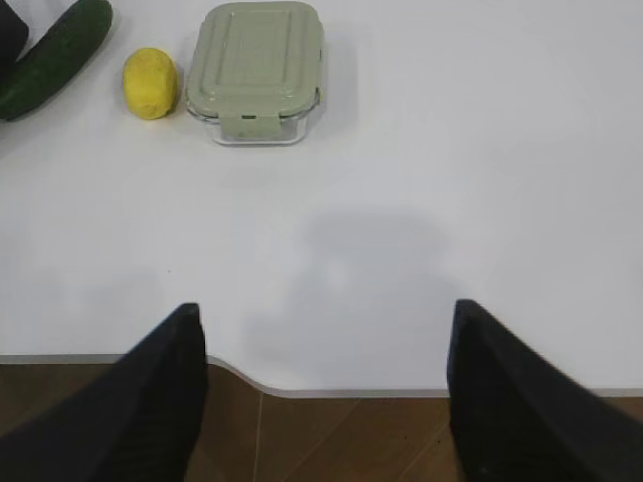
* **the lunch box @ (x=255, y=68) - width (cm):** 11
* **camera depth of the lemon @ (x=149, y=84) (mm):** 464
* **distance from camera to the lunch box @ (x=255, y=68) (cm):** 43
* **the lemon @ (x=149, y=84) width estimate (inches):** 2
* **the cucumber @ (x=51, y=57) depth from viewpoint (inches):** 20
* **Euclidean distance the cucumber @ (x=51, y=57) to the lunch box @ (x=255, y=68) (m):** 0.20
